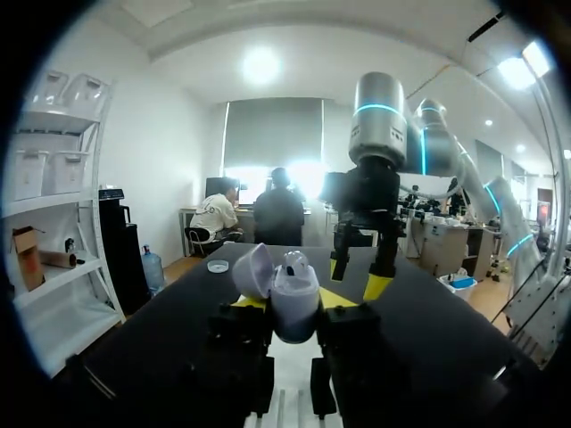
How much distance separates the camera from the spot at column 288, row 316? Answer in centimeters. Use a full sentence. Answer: Looking through the camera, the spot at column 288, row 316 is about 8.4 cm away.
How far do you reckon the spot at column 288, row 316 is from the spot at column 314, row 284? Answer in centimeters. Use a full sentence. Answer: The direct distance between the spot at column 288, row 316 and the spot at column 314, row 284 works out to 2.1 cm.
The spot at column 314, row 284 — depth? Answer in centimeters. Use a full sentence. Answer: From where the picture was taken, the spot at column 314, row 284 is about 8.9 cm away.
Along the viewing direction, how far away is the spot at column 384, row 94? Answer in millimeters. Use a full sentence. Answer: Relative to the camera, the spot at column 384, row 94 sits at a depth of 230 mm.
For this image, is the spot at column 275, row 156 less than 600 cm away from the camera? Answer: yep
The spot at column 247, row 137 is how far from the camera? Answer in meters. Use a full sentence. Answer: The distance from the camera to the spot at column 247, row 137 is 2.674 m.
